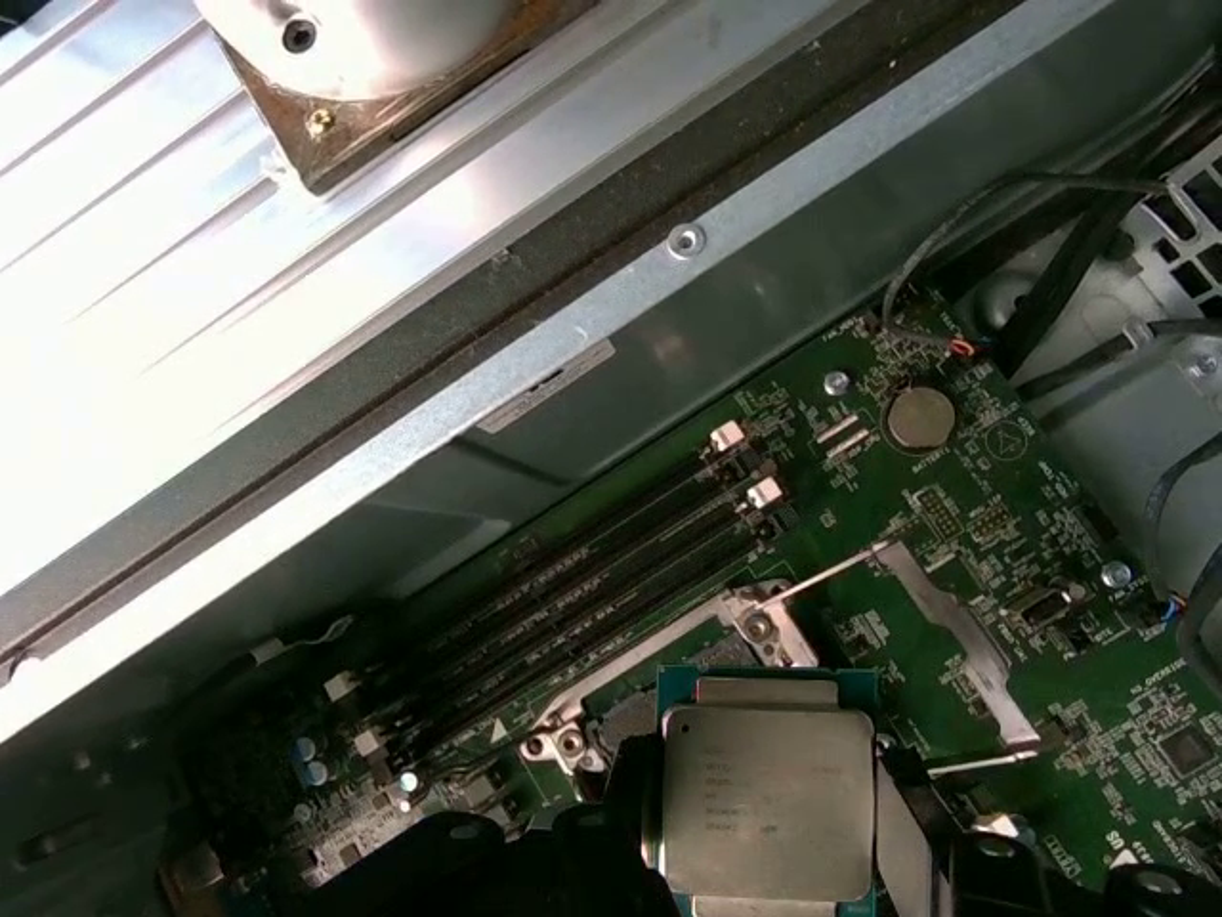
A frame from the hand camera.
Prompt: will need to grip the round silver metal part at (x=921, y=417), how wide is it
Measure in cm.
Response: 2.1 cm

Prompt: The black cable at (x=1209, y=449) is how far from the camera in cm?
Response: 21.1 cm

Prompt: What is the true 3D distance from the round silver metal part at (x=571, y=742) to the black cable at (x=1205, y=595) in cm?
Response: 17.8 cm

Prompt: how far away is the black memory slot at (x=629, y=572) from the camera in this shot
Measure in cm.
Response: 24.6 cm

